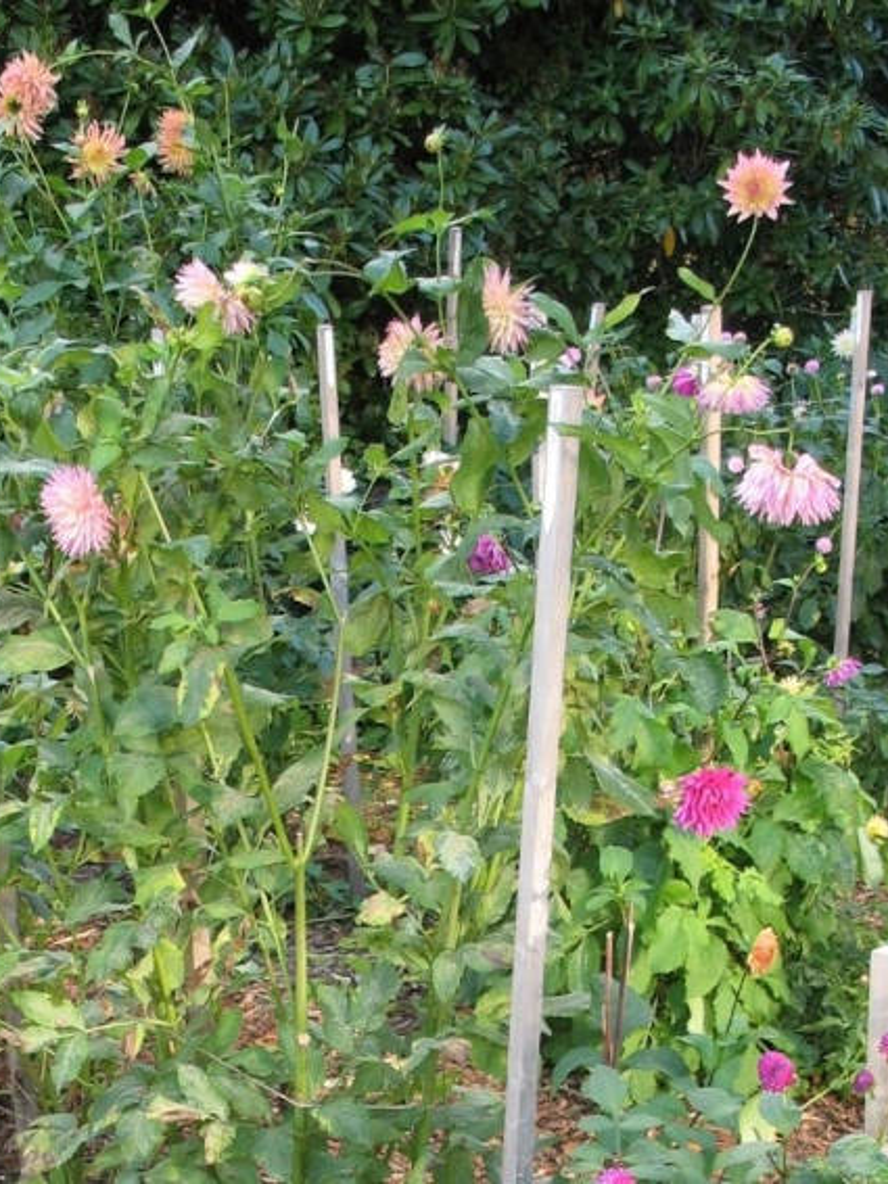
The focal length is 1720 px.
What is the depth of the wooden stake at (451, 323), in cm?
283.0
